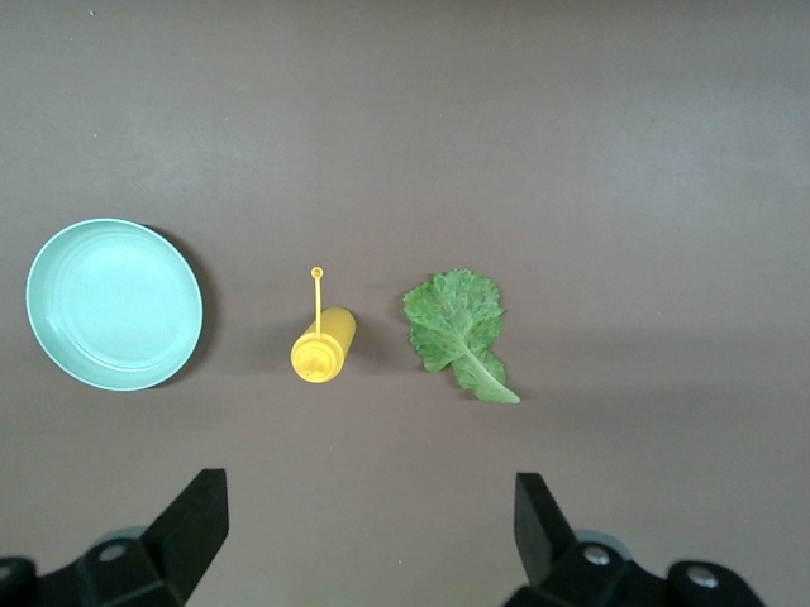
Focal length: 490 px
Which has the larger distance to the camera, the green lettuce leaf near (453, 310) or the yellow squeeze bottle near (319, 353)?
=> The green lettuce leaf
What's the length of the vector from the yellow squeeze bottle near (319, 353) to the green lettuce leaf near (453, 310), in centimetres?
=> Approximately 18.7 cm
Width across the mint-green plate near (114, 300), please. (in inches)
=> Approximately 7.7 in
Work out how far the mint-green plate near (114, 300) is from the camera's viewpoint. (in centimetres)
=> Approximately 56.8 cm
